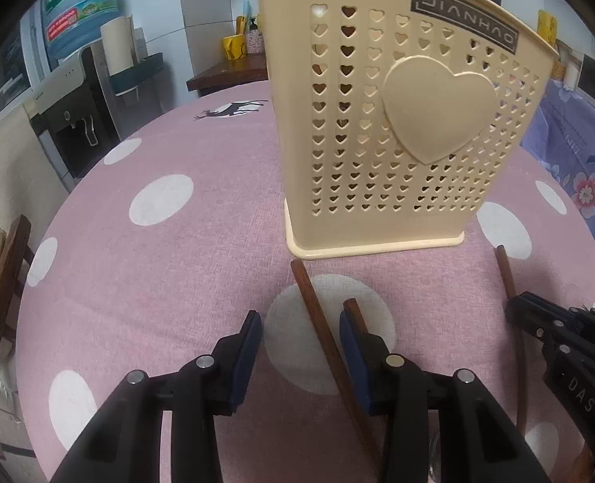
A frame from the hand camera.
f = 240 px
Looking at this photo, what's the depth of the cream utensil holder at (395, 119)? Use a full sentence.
From where the picture was taken, the cream utensil holder at (395, 119) is about 78 mm away.

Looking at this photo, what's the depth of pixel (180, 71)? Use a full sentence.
From where the picture was taken, pixel (180, 71) is about 579 mm away.

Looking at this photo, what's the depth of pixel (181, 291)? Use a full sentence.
From where the picture was taken, pixel (181, 291) is about 139 mm away.

